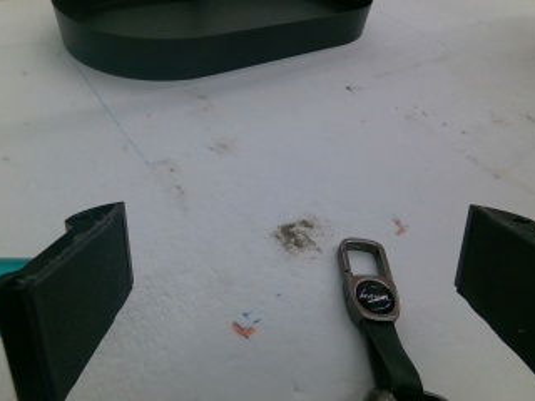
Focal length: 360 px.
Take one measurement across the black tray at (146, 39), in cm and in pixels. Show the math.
Actual span ≈ 24.1 cm
Opposite edges: (64, 40), (351, 40)
Span in pixels = 351 − 64 = 287 px
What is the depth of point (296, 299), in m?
0.152
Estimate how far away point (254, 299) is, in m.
0.150
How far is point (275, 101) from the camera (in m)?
0.258
